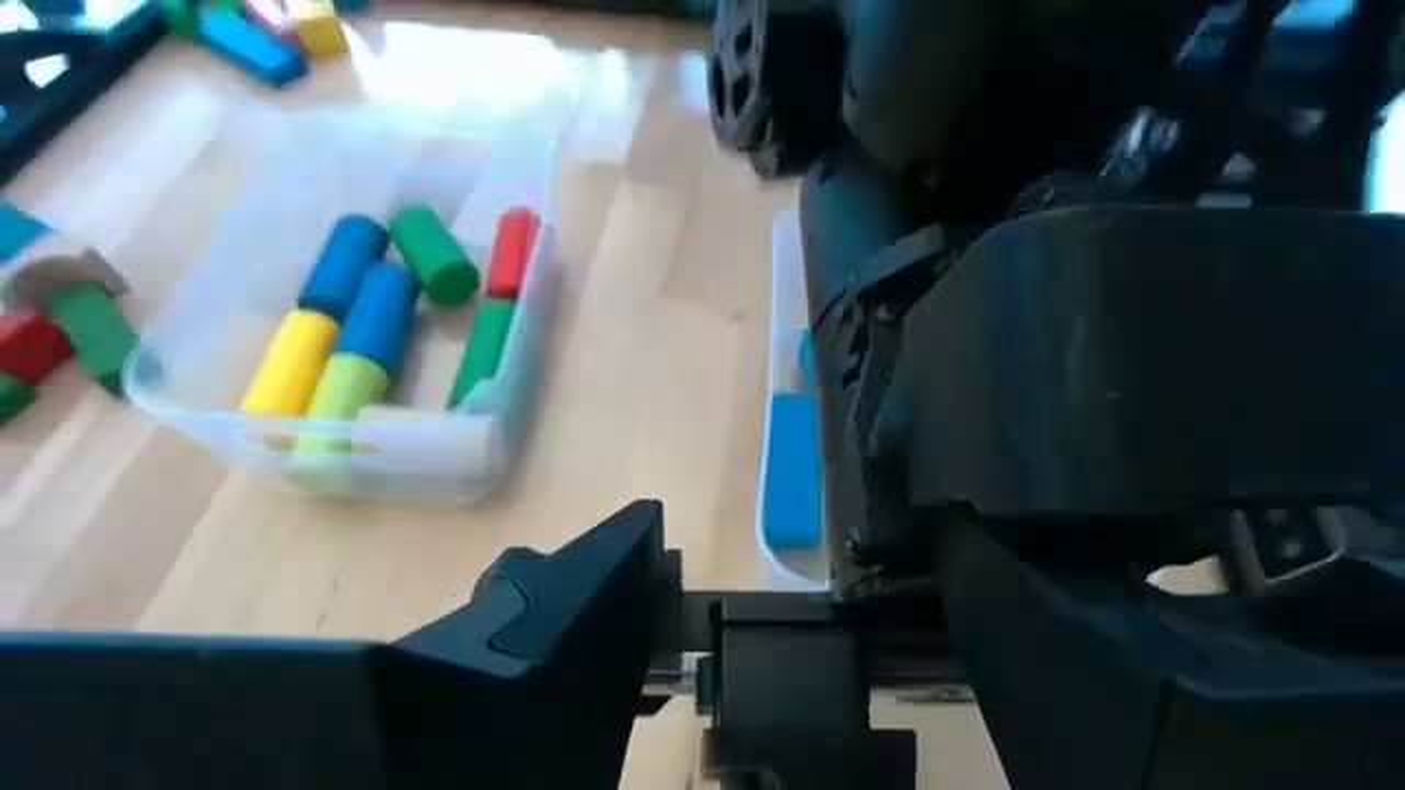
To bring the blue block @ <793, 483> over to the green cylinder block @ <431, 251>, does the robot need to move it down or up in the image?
Up

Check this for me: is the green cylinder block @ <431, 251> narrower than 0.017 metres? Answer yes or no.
No

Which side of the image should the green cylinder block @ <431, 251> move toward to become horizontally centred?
Right

